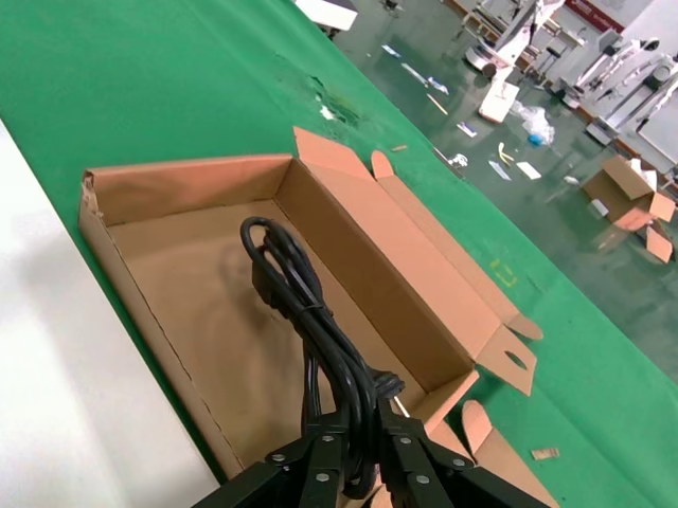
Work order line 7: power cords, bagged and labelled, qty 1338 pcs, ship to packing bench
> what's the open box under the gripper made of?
It looks like brown corrugated cardboard.
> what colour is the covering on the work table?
Green.
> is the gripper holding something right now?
Yes, it's holding a bundled cable.
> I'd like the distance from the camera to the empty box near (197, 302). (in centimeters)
about 29.0 cm
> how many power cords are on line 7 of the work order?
Line 7 lists 1338 pcs.
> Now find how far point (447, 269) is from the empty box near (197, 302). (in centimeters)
about 28.5 cm
